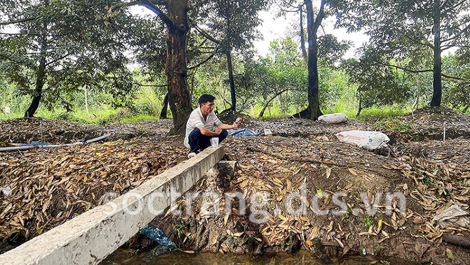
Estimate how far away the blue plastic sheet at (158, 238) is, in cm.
285.2
